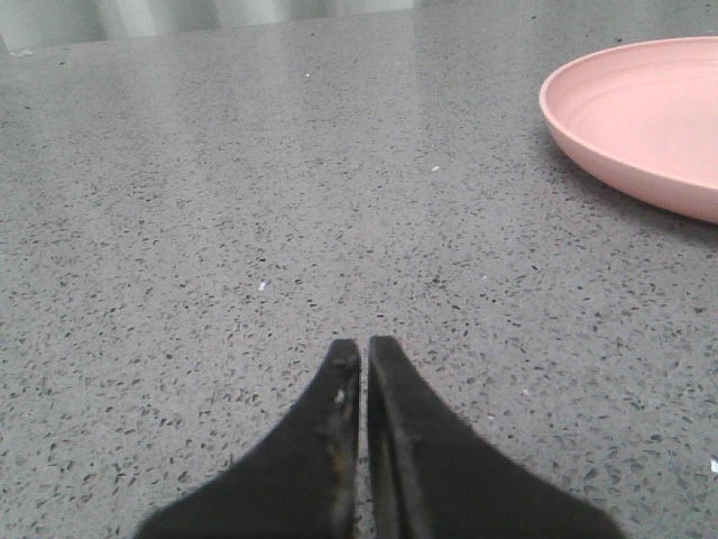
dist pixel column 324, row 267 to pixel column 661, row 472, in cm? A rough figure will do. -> 13
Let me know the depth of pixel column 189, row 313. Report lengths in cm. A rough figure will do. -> 21
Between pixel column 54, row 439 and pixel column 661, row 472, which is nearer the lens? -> pixel column 661, row 472
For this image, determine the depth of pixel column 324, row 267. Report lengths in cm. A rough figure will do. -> 23
